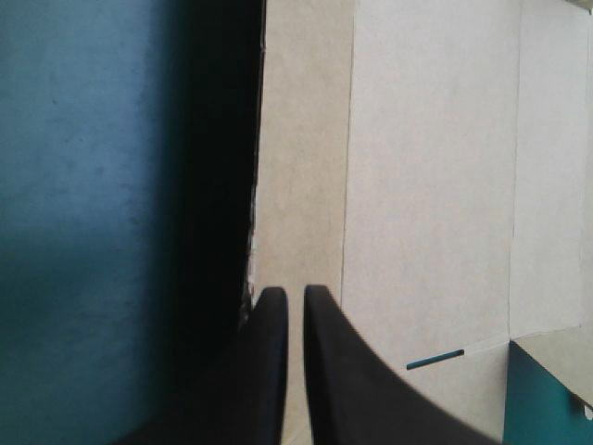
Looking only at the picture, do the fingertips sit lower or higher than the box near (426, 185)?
The fingertips are lower in the picture.
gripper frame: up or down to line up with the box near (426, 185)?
Move the gripper down.
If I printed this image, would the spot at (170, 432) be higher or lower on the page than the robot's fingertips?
The spot at (170, 432) is lower in the image.
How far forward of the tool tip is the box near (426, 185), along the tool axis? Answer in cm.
Around 17.9 cm forward.
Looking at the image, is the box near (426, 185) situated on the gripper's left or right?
For the box near (426, 185), it's right.
